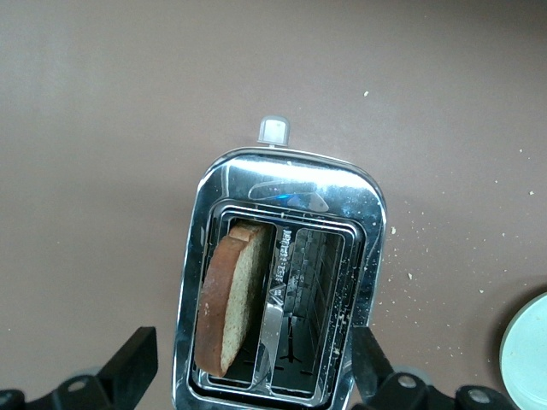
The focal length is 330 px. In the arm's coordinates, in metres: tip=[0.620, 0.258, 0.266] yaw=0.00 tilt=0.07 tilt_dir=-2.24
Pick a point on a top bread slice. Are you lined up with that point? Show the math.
Top bread slice: at (234, 278)
Going straight down, the gripper lands at: (267, 273)
Offset right in the picture ≈ -0.019 m
Offset up in the picture ≈ 0.009 m
Picture right, in the arm's axes = (cos(yaw), sin(yaw)) = (cos(0.00), sin(0.00)) = (1.000, 0.000)
Picture up, in the arm's axes = (-sin(yaw), cos(yaw)) = (0.000, 1.000)
Move = offset right × picture right + offset up × picture up = -0.019 × (1.000, 0.000) + 0.009 × (0.000, 1.000) = (-0.019, 0.009) m
Goal = tip + move = (0.620, 0.258) + (-0.019, 0.009) = (0.601, 0.267) m
Length of the move = √((-0.019)² + 0.009²) = 0.021 m
Lined up (within 0.02 m)? 0.021 ≥ 0.02, so no
